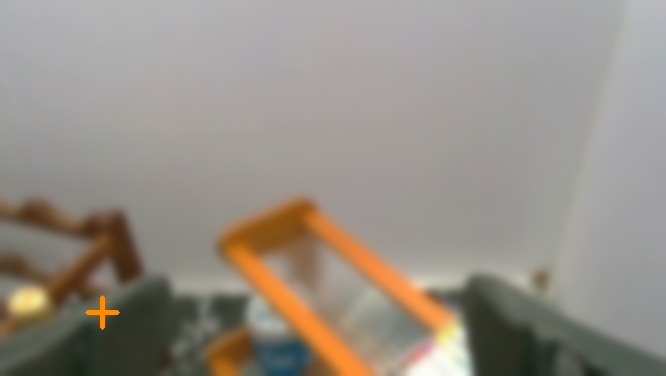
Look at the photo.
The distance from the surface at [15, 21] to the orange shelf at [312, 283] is 518 mm.
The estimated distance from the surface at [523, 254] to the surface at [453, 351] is 537 mm.
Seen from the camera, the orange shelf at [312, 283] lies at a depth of 467 mm.
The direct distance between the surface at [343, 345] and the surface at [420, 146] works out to 417 mm.
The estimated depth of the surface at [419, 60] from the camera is 690 mm.
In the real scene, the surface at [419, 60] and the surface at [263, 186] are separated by 287 mm, point to point.
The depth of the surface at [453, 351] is 373 mm.
